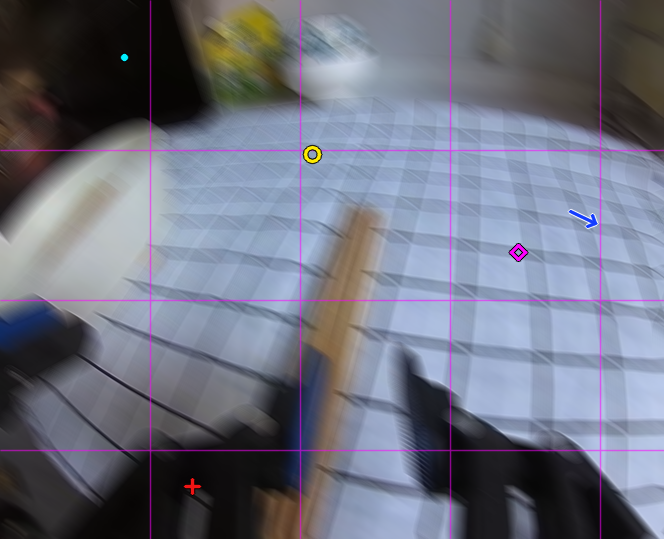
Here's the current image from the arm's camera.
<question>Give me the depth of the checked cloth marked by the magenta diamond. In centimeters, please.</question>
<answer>It's 19.4 cm away.</answer>
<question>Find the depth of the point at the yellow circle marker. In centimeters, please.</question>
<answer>The point at the yellow circle marker sits about 32.3 cm away.</answer>
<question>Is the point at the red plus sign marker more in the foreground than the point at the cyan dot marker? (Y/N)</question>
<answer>Y</answer>
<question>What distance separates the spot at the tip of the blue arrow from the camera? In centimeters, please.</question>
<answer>Its depth is about 19.6 cm.</answer>
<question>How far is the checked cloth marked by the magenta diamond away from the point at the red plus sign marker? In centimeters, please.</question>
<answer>They're about 21.7 cm apart.</answer>
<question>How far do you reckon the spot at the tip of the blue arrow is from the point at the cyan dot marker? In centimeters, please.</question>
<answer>Around 77.8 cm, point to point.</answer>
